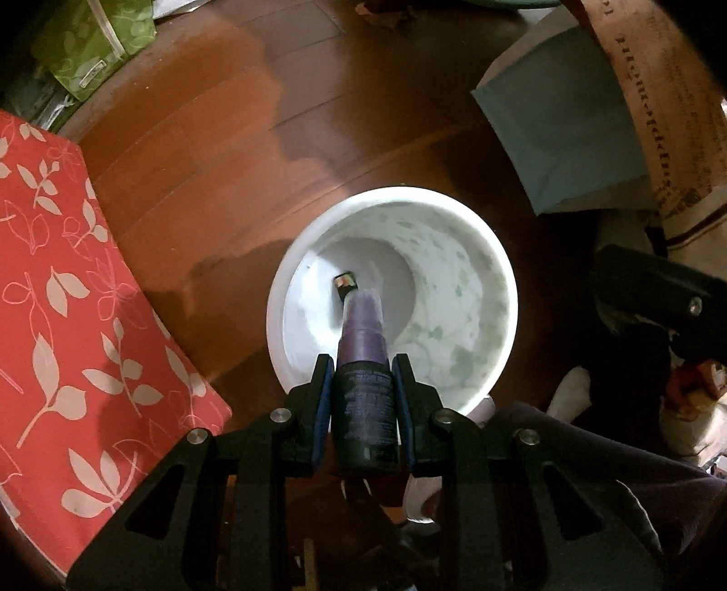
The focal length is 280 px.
Distance of the spray bottle at pixel (363,408) from the lens? Roughly is fine.
Around 9 cm.
How far does point (268,219) lie from the point of view of this shot? Roughly is fine.
That's 32 cm.
Which is nearer to the camera, would you say: point (254,123) or the white bin at pixel (499,272)?
The white bin at pixel (499,272) is closest.
Hey, which is nearer the camera, point (410,116) or point (524,351)?
That's point (410,116).
what is the distance from camera to point (217,212) minus the distance to point (146,440)
Roughly is fine.
Roughly 15 cm.
Less than 10 cm from the camera: is that where point (370,317) is? Return a boolean.
false
how far is it point (524,351) to the spray bottle at pixel (363,408)
Roughly is fine.
I get 45 cm.
